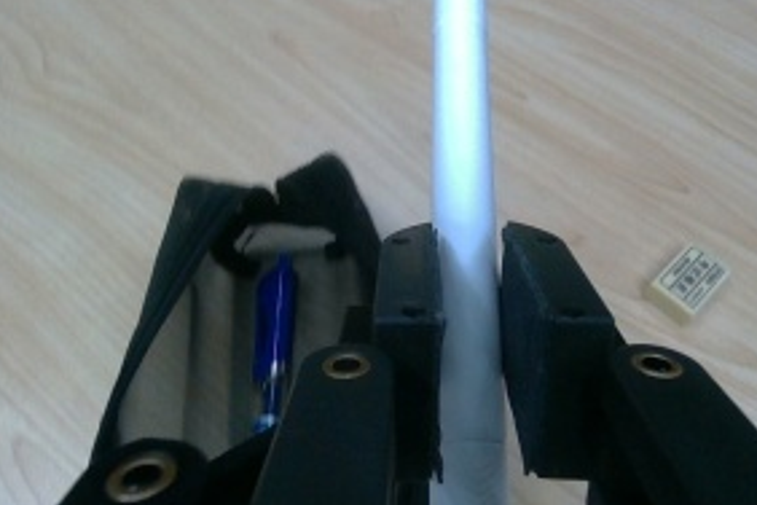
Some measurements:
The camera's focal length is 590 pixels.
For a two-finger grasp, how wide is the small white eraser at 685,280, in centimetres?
2.2 cm
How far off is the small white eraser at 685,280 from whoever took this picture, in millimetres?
253 mm
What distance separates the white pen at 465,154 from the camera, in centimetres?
12.4 cm
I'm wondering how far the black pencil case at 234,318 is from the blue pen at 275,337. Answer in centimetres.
2.2 cm
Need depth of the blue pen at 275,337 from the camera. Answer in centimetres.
24.5 cm
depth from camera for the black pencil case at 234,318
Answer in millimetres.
253 mm
